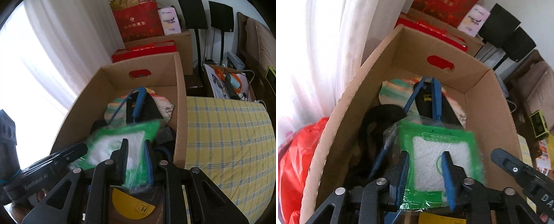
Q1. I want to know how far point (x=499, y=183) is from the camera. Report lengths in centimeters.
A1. 16.4 centimetres

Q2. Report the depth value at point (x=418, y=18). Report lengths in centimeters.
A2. 46.7 centimetres

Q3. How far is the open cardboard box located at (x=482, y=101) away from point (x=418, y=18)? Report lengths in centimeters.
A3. 42.5 centimetres

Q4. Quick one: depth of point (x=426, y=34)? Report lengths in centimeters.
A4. 25.9 centimetres

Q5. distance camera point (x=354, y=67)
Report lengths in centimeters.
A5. 24.4 centimetres

